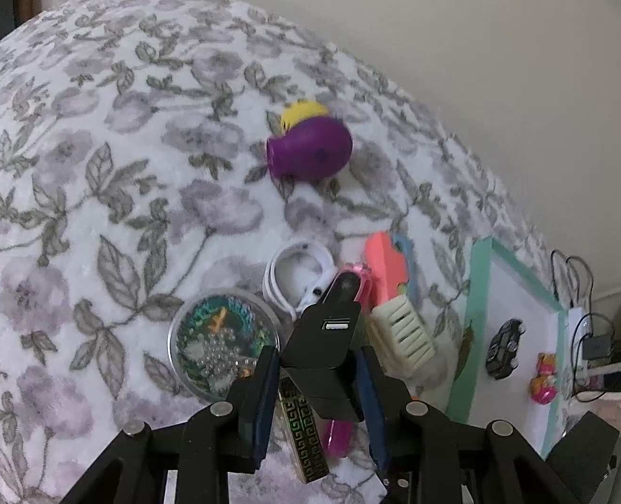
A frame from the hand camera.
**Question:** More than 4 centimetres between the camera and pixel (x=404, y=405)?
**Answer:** yep

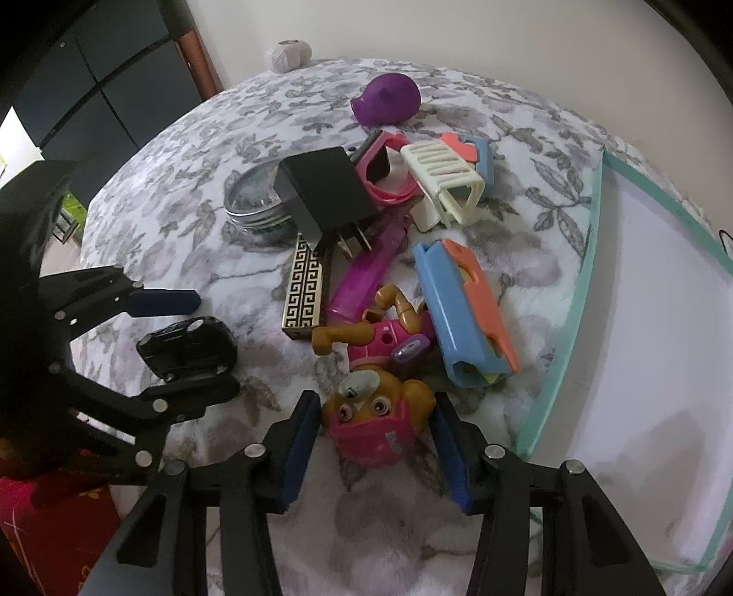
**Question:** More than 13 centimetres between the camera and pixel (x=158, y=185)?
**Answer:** yep

